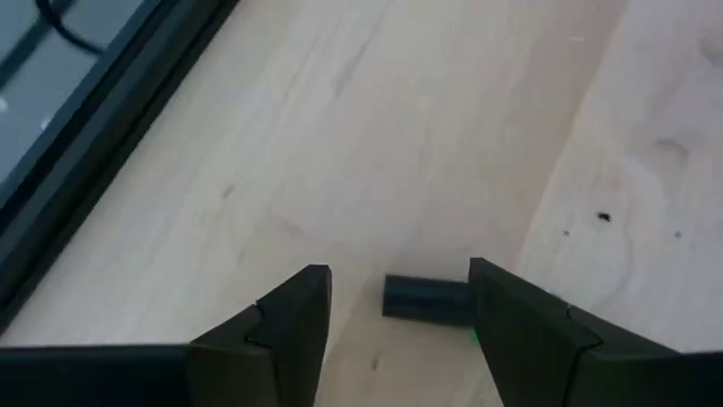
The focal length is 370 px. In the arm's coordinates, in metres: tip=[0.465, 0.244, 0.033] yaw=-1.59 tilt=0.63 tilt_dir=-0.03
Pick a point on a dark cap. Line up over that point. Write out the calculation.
Dark cap: at (425, 296)
Where the gripper would land: (392, 278)
Error right in the image ≈ 0.011 m
Error up in the image ≈ -0.007 m
Image right, in the arm's axes = (cos(yaw), sin(yaw)) = (cos(-1.59), sin(-1.59)) = (-0.019, -1.000)
Image up, in the arm's axes = (-sin(yaw), cos(yaw)) = (1.000, -0.019)
Move = error right · image right + error up · image up = 0.011 · (-0.019, -1.000) + (-0.007) · (1.000, -0.019) = (-0.007, -0.011) m
New position = tip + move = (0.465, 0.244) + (-0.007, -0.011) = (0.458, 0.233) m
Distance to move = √((-0.007)² + (-0.011)²) = 0.013 m
Lined up to begin with (within 0.02 m)? 0.013 < 0.02, so yes
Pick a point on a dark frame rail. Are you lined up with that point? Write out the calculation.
Dark frame rail: at (68, 170)
Where the gripper would land: (392, 278)
Error right in the image ≈ -0.120 m
Error up in the image ≈ 0.039 m
Image right, in the arm's axes = (cos(yaw), sin(yaw)) = (cos(-1.59), sin(-1.59)) = (-0.019, -1.000)
Image up, in the arm's axes = (-sin(yaw), cos(yaw)) = (1.000, -0.019)
Move = error right · image right + error up · image up = -0.120 · (-0.019, -1.000) + 0.039 · (1.000, -0.019) = (0.041, 0.119) m
New position = tip + move = (0.465, 0.244) + (0.041, 0.119) = (0.506, 0.363) m
Distance to move = √(0.041² + 0.119²) = 0.126 m
Lined up (within 0.02 m)? 0.126 ≥ 0.02, so no
